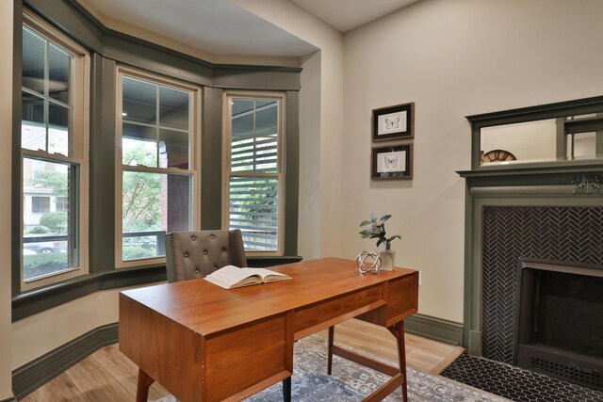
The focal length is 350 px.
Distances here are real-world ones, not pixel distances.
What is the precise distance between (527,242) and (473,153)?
2.54 feet

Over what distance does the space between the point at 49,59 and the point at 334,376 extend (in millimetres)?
2883

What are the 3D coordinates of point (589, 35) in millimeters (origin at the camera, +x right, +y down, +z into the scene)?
(1933, -1114, 2371)

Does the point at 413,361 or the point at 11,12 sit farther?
the point at 413,361

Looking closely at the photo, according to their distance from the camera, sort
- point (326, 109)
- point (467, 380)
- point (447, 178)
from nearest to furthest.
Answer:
point (467, 380) < point (447, 178) < point (326, 109)

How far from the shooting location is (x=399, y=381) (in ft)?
6.39

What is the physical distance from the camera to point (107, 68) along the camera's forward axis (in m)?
2.80

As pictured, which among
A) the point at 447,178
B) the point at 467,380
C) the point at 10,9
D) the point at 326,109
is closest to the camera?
the point at 10,9

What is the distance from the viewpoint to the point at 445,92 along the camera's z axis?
3.00 metres

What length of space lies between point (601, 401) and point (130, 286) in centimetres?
336

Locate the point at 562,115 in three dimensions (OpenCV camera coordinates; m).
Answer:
(1.80, -0.59, 2.43)

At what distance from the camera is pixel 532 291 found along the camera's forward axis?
258cm

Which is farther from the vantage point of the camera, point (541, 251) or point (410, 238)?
point (410, 238)

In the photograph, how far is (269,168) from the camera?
12.1ft

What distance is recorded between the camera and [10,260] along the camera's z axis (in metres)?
1.84

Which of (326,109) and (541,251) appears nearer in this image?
(541,251)

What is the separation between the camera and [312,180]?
3562 millimetres

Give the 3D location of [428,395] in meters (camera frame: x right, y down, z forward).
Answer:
(0.76, 1.17, 2.12)

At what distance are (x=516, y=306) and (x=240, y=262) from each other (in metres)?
2.03

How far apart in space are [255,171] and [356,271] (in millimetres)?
2012

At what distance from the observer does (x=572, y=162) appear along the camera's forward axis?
236cm

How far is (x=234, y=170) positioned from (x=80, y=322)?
1.83 m

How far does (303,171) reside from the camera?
3643 mm
